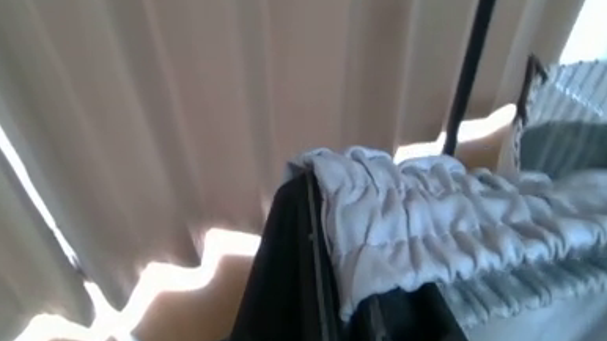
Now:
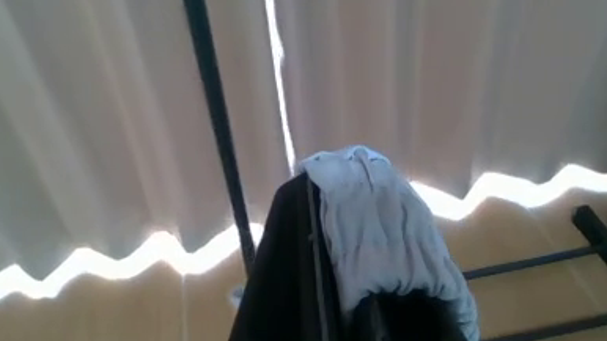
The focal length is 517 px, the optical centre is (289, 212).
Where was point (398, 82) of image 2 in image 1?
[162, 150]
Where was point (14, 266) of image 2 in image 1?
out of view
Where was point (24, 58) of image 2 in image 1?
out of view
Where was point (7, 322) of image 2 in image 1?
out of view
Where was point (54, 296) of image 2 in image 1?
out of view
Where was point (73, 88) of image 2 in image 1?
out of view
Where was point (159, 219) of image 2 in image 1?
out of view
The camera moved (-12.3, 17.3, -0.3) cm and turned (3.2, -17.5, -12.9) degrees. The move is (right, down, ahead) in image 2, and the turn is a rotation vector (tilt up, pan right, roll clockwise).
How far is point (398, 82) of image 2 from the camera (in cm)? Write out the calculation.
In image 1: (162, 150)
Lens distortion: small
Corrected for the turn = (162, 150) rotated by (-3.2, 17.5, 12.9) degrees = (335, 172)
Disparity in y = 172 - 82 = 90 px
Pixels from centre = 172 - 212 = -40 px
Depth = (focal length · move down - pixels from centre · move ahead) / disparity = (517 · 17.3 - (-40) · (-0.3)) / 90 = (8944.1 - 12) / 90 = 8932.1 / 90 = 99.2 cm
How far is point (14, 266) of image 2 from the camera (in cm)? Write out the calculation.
In image 1: out of view, so can't triangulate
Depth ≈ 117.0 cm
